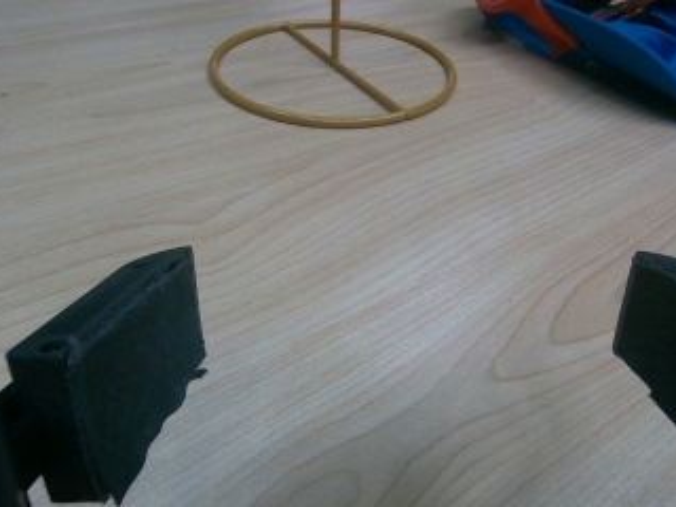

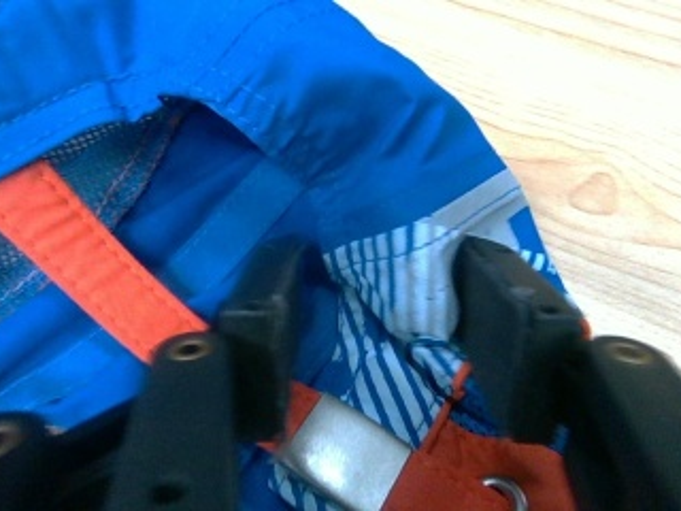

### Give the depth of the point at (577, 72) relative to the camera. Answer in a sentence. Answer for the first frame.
Looking through the camera, the point at (577, 72) is about 0.32 m away.

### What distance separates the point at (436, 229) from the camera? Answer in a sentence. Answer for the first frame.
From where the picture was taken, the point at (436, 229) is about 0.19 m away.

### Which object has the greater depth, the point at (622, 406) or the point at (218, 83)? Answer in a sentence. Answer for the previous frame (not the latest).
Checking the point at (622, 406) against the point at (218, 83), the farther from the camera turns out to be the point at (218, 83).

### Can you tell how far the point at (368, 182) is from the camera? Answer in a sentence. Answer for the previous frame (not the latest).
The range from the camera to the point at (368, 182) is 0.22 m.

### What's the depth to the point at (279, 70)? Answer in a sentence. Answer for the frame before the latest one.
The point at (279, 70) has a depth from the camera of 0.30 m.

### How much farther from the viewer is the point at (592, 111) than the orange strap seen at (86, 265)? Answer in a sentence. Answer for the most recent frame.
The point at (592, 111) is farther from the camera than the orange strap seen at (86, 265) by 0.06 m.

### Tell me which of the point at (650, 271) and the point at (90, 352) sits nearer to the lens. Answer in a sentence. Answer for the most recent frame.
In the depth comparison of the point at (650, 271) and the point at (90, 352), the closer one is the point at (90, 352).

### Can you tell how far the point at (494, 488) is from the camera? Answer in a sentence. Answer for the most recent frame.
The distance between the lens and the point at (494, 488) is 0.08 m.

